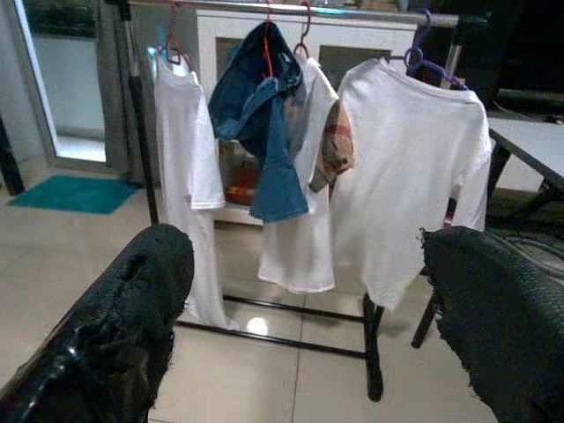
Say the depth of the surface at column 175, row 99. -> It's about 80 cm away.
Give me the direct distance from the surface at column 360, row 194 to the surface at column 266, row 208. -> It comes to 26 cm.
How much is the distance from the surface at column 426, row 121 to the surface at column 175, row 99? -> Just about 54 cm.
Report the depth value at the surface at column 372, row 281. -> Roughly 91 cm.
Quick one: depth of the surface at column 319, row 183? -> Maybe 72 cm.
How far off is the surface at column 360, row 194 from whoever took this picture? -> 86 cm or so.
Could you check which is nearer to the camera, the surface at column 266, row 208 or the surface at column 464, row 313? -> It looks like the surface at column 464, row 313 is nearer.
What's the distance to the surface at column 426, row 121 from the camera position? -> 72 cm, roughly.
